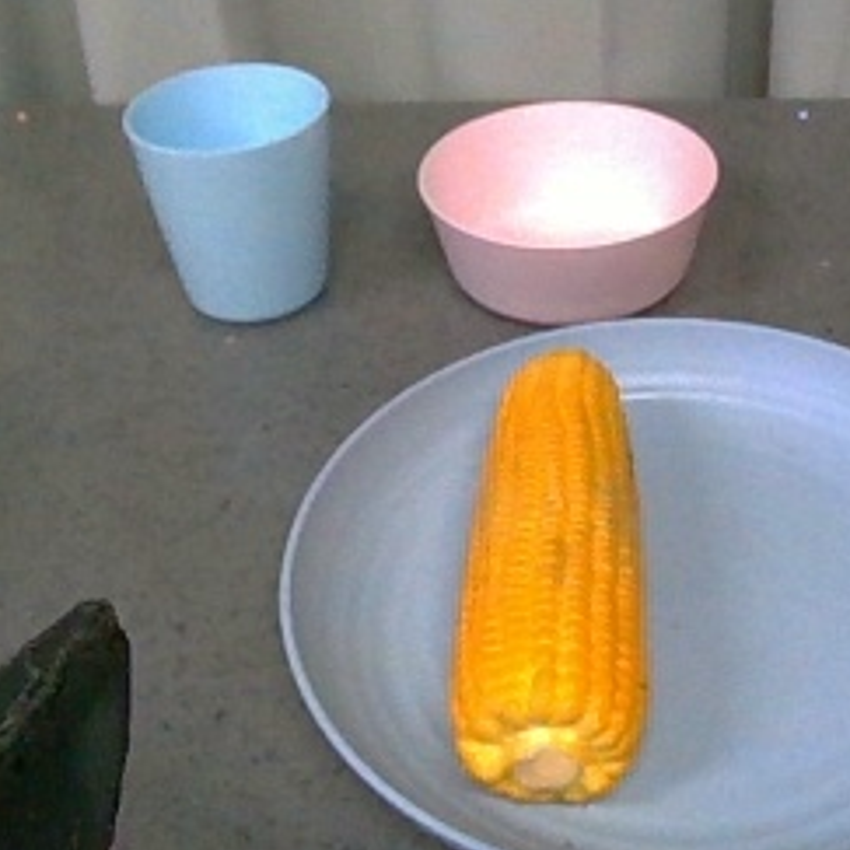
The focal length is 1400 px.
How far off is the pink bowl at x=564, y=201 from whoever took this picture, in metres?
0.599m
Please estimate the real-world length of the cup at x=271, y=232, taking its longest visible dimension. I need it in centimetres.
10.1cm
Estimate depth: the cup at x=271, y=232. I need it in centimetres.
52.0cm
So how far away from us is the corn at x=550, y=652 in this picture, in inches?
13.5in
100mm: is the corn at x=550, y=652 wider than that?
no
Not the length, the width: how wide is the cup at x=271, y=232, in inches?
2.5in
